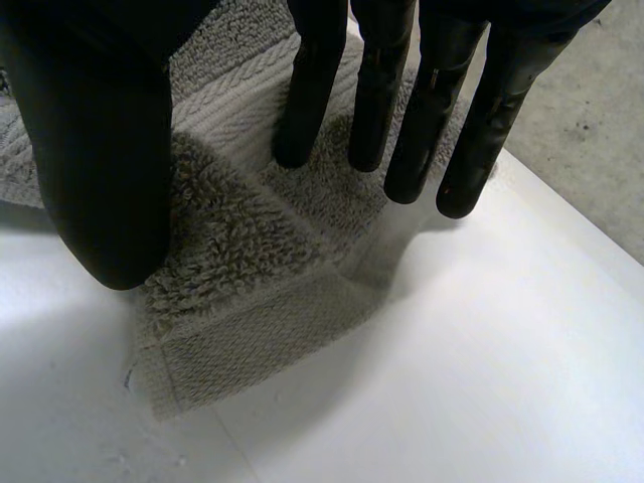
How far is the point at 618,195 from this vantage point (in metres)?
0.476

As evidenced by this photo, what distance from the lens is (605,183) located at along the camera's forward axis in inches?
18.96

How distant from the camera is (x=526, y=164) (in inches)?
20.91

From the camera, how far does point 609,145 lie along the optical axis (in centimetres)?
47.2

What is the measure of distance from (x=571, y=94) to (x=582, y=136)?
5.4 centimetres

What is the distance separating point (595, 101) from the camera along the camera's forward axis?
18.62 inches

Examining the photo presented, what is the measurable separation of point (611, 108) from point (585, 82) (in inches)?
1.73

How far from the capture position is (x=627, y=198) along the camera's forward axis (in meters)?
0.471

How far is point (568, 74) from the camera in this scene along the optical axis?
1.590ft

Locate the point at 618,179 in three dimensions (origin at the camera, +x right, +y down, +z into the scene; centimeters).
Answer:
(36.2, -7.1, 47.3)

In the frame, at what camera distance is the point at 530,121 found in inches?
20.46

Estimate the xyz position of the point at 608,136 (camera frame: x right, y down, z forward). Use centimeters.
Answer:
(34.8, -12.3, 47.2)

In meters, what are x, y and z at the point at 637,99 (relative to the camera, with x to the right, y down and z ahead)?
(0.365, -0.159, 0.449)

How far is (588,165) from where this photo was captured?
1.605ft
